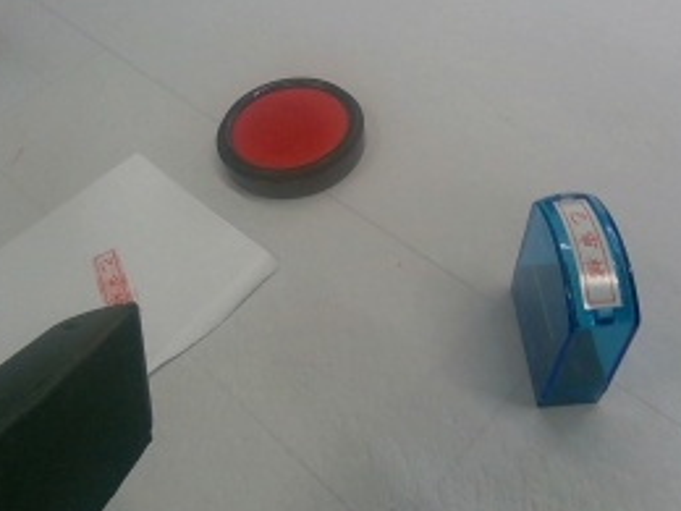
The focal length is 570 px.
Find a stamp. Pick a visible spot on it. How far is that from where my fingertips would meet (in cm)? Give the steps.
Where the fingertips would meet: pixel (413, 323), depth ≈ 11.2 cm
Stamp: pixel (574, 297), depth ≈ 15.5 cm
Forward = object depth − fingertip depth = 15.5 − 11.2 = 4.3 cm
Right of the fingertips ≈ 4.7 cm
Down from the fingertips ≈ -0.5 cm
Total distance = √(forward² + right² + down²) = √(4.3² + 4.7² + (-0.5)²) = 6.4 cm
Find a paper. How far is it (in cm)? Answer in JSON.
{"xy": [51, 305], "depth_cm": 23.8}
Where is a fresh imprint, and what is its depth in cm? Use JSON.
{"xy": [113, 276], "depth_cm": 24.3}
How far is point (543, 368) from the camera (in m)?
0.182
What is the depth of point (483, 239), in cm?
23.5
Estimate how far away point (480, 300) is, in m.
0.219
